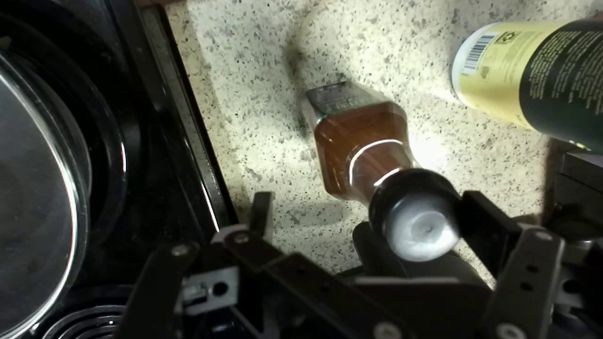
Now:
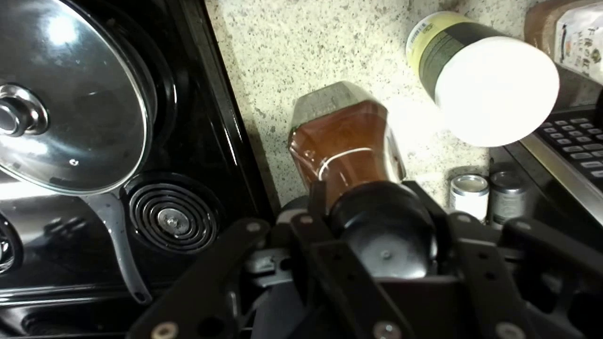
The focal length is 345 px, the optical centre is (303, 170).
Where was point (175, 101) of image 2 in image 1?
[124, 170]
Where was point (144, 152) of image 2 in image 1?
[73, 266]
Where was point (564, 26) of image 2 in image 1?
out of view
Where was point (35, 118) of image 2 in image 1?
out of view
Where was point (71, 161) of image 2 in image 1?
out of view
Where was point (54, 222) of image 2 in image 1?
out of view
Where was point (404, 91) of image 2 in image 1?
[447, 128]
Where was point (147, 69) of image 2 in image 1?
[73, 119]
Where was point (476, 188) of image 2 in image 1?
hidden
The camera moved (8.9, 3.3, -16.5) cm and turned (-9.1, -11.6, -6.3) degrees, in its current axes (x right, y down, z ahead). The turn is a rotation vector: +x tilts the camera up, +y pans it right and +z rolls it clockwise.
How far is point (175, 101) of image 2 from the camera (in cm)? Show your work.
In image 1: (124, 170)
Lens distortion: small
With the camera's turn undone = (124, 170) rotated by (9.1, 11.6, 6.3) degrees = (207, 102)
Disparity in x = 207 − 175 = 32 px
Pixels from centre = 207 − 303 = -96 px
Depth = (focal length × move right − pixels from centre × move ahead) / disparity = (345 × 8.9 − (-96) × (-16.5)) / 32 = (3070.5 − 1584) / 32 = 1486.5 / 32 = 46.5 cm
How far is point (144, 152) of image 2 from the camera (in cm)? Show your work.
In image 1: (73, 266)
Lens distortion: small
With the camera's turn undone = (73, 266) rotated by (9.1, 11.6, 6.3) degrees = (162, 183)
Disparity in y = 183 − 152 = 31 px
Pixels from centre = 183 − 170 = 13 px
Depth = (focal length × move down − pixels from centre × move ahead) / disparity = (345 × 3.3 − 13 × (-16.5)) / 31 = (1138.5 − (-214.5)) / 31 = 1353 / 31 = 43.6 cm
